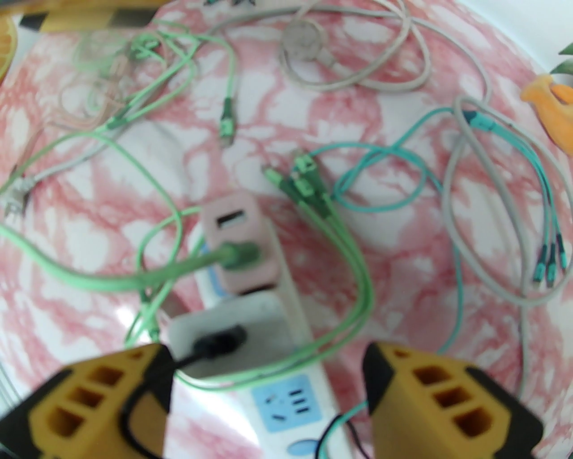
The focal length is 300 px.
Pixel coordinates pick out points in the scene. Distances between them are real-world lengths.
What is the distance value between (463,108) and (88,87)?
0.37 meters

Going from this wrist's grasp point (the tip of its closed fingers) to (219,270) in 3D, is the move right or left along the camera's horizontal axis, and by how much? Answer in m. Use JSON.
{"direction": "left", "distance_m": 0.023}

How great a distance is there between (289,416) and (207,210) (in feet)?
0.40

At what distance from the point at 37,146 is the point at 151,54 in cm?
16.5

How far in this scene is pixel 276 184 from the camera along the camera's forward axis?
7.70 inches

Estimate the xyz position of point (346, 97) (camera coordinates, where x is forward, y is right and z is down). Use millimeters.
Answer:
(213, 60, -93)

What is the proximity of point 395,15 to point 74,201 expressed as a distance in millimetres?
361

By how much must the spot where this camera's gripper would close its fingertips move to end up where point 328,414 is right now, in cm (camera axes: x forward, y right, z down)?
(4.8, 3.2, 6.2)

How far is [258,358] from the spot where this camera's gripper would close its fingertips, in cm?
4.2

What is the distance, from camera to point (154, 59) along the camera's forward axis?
0.818 feet

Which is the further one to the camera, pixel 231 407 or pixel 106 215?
pixel 106 215

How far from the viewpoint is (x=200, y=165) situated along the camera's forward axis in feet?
0.70

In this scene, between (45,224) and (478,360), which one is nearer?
(478,360)

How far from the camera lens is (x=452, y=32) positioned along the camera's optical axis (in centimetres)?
22.2

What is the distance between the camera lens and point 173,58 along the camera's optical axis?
245 mm

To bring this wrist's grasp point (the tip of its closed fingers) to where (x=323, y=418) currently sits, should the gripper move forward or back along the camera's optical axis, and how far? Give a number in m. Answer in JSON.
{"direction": "forward", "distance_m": 0.047}

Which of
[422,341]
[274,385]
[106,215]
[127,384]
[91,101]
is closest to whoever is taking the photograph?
[127,384]

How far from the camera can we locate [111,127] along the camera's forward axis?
21.4cm

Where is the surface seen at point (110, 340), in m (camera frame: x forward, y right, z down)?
(0.190, -0.121, 0.094)

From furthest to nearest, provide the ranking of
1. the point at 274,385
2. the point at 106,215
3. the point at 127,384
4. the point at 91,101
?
the point at 91,101 > the point at 106,215 > the point at 274,385 > the point at 127,384

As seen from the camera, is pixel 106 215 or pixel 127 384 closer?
pixel 127 384

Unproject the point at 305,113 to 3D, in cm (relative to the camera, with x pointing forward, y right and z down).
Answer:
(21.3, 2.7, -7.8)

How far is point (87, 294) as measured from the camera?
20.0 cm

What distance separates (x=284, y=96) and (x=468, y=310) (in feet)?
0.70

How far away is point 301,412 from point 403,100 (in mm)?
232

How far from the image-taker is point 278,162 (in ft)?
0.68

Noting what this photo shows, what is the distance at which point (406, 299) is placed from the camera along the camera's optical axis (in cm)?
17.5
